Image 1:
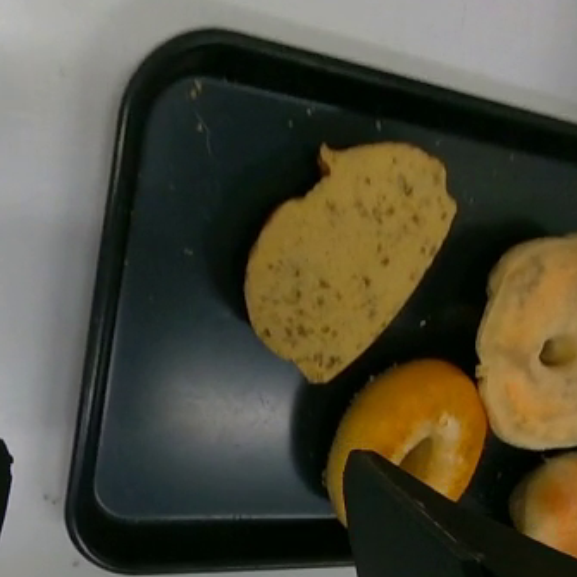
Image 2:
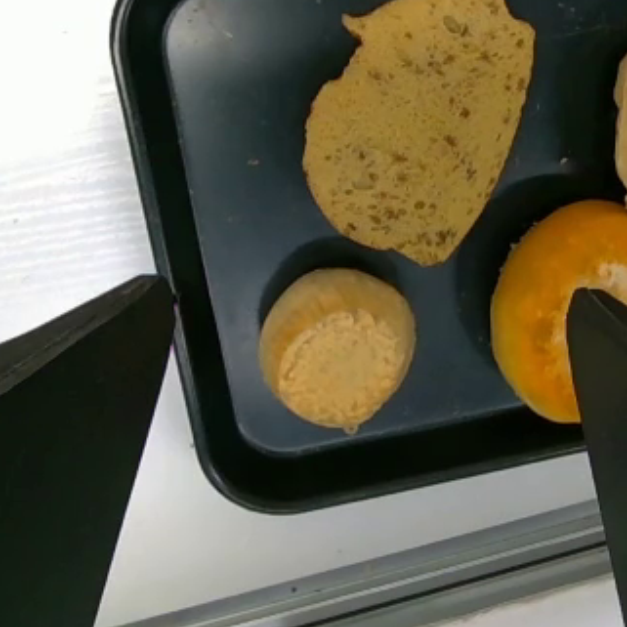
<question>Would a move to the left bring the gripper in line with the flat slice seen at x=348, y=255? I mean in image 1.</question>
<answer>No.</answer>
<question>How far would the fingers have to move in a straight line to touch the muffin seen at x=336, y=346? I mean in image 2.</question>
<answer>Approx. 15.9 cm.</answer>
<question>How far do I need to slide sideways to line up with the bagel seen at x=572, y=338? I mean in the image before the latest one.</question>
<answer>Right: 19.1 cm.</answer>
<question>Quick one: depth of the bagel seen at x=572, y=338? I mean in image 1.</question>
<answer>Approx. 33.5 cm.</answer>
